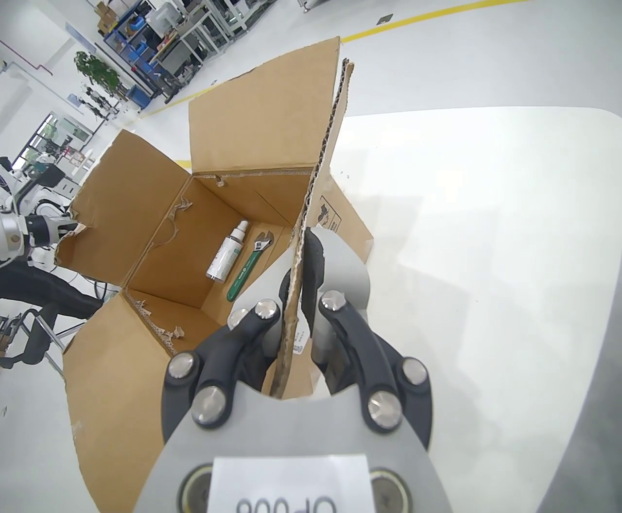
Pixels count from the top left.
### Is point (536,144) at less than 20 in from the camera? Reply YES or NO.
YES

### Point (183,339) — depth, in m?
The depth is 0.277 m.

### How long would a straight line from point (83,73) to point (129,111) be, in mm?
Somewhere around 1099 mm.

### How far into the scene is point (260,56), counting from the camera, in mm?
Roughly 2828 mm.

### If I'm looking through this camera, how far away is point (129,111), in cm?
The camera is 538.7 cm from point (129,111).

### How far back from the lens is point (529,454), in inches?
Roughly 7.1 in from the viewpoint.

